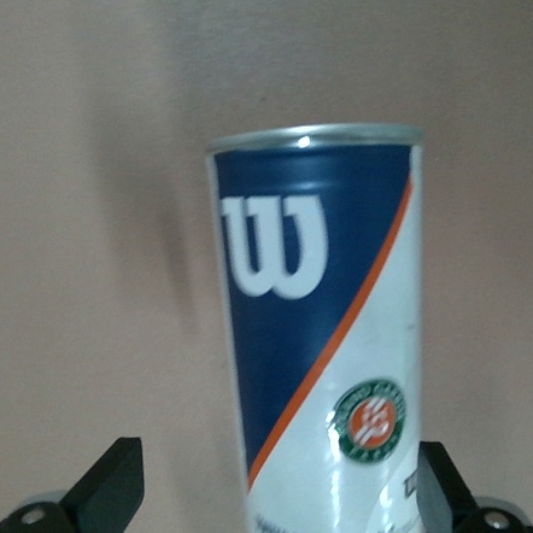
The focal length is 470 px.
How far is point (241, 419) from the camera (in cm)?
16.7
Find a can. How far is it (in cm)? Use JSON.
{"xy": [318, 203], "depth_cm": 13.3}
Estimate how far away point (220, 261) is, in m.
0.21
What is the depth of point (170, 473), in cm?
23.6
